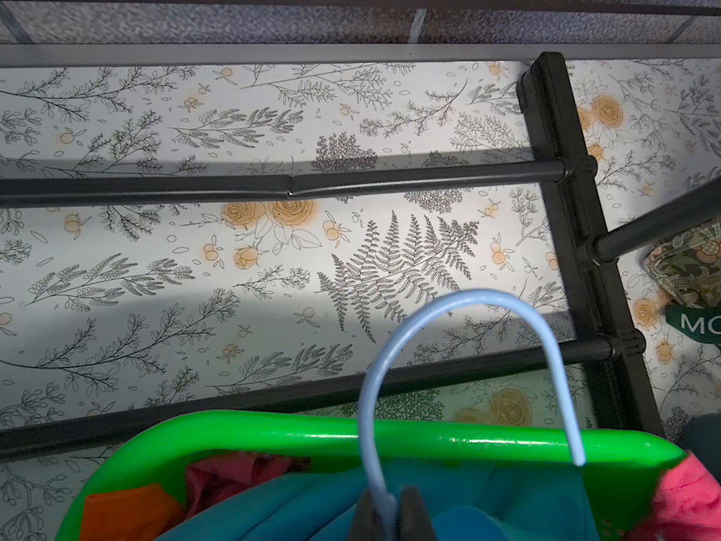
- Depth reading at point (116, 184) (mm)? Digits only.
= 288
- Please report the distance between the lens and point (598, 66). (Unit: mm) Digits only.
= 428
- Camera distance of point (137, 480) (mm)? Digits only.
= 187
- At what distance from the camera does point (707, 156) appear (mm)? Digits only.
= 420
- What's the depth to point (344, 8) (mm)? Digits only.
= 377
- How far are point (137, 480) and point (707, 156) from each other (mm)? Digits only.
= 600
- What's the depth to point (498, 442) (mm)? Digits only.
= 209
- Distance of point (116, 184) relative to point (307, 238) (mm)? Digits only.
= 139
